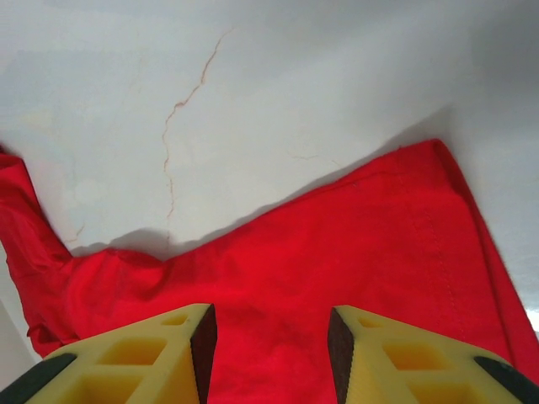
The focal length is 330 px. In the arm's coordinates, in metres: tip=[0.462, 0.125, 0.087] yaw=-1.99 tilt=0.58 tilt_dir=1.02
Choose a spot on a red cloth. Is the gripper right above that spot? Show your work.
Red cloth: at (390, 240)
Going straight down, the gripper lands at: (355, 229)
Offset right in the picture ≈ 0.015 m
Offset up in the picture ≈ -0.001 m
Picture right, in the arm's axes = (cos(yaw), sin(yaw)) = (cos(-1.99), sin(-1.99)) = (-0.407, -0.913)
Picture up, in the arm's axes = (-sin(yaw), cos(yaw)) = (0.913, -0.407)
Move = offset right × picture right + offset up × picture up = 0.015 × (-0.407, -0.913) + (-0.001) × (0.913, -0.407) = (-0.007, -0.013) m
New position = tip + move = (0.462, 0.125) + (-0.007, -0.013) = (0.455, 0.112) m
Distance to move = √((-0.007)² + (-0.013)²) = 0.015 m
Lined up (within 0.02 m)? 0.015 < 0.02, so yes
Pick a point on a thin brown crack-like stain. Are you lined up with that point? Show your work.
Thin brown crack-like stain: at (180, 104)
Going straight down, the gripper lands at: (355, 229)
Offset right in the picture ≈ -0.105 m
Offset up in the picture ≈ 0.047 m
Picture right, in the arm's axes = (cos(yaw), sin(yaw)) = (cos(-1.99), sin(-1.99)) = (-0.407, -0.913)
Picture up, in the arm's axes = (-sin(yaw), cos(yaw)) = (0.913, -0.407)
Move = offset right × picture right + offset up × picture up = -0.105 × (-0.407, -0.913) + 0.047 × (0.913, -0.407) = (0.086, 0.077) m
New position = tip + move = (0.462, 0.125) + (0.086, 0.077) = (0.548, 0.202) m
Distance to move = √(0.086² + 0.077²) = 0.115 m
Lined up (within 0.02 m)? 0.115 ≥ 0.02, so no
